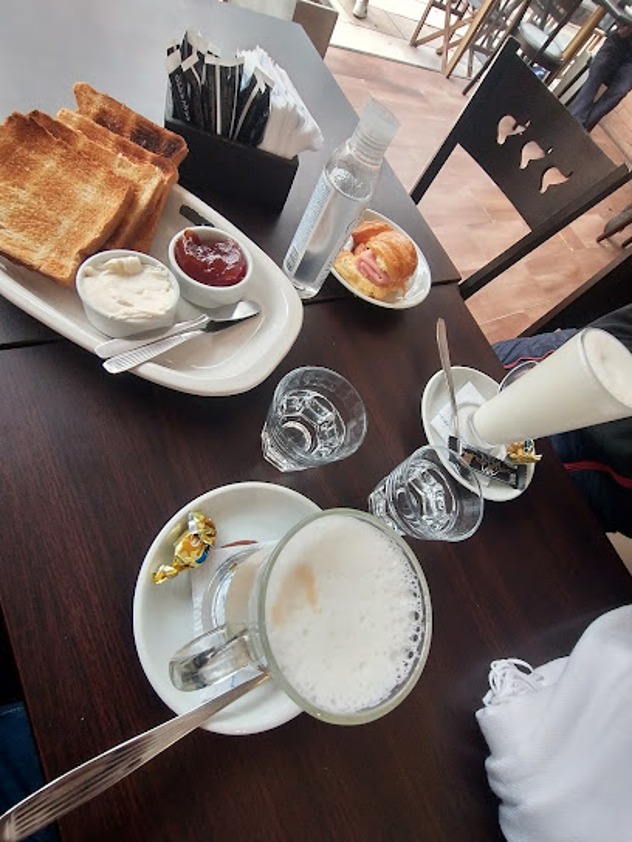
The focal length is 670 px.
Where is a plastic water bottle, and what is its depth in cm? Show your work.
Position in the image: (340, 200)
Edges: (296, 288), (383, 106)
Span in the image = sqrt((383 - 296)**2 + (288 - 106)**2) = 202 px
Physical span ~ 14.9 cm
Distance = focal length * physical span / span in the image = 670 * 14.9 / 202 = 49.4 cm
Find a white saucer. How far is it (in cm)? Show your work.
Position in the image: (177, 601)
Edges: (189, 709), (236, 483)
Span in the image = sqrt((236 - 189)**2 + (709 - 483)**2) = 231 px
Physical span ~ 13.4 cm
Distance = focal length * physical span / span in the image = 670 * 13.4 / 231 = 38.9 cm
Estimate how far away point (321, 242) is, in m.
0.517
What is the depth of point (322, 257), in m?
0.526
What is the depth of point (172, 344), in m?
0.463
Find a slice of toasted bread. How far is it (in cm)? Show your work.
Position in the image: (132, 155)
Edges: (65, 109), (161, 212)
Span in the image = sqrt((161 - 65)**2 + (212 - 109)**2) = 141 px
Physical span ~ 10.9 cm
Distance = focal length * physical span / span in the image = 670 * 10.9 / 141 = 51.8 cm
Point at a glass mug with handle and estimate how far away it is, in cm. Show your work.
Position in the image: (318, 618)
Edges: (172, 658), (429, 599)
Span in the image = sqrt((429 - 172)**2 + (658 - 599)**2) = 264 px
Physical span ~ 13.3 cm
Distance = focal length * physical span / span in the image = 670 * 13.3 / 264 = 33.8 cm
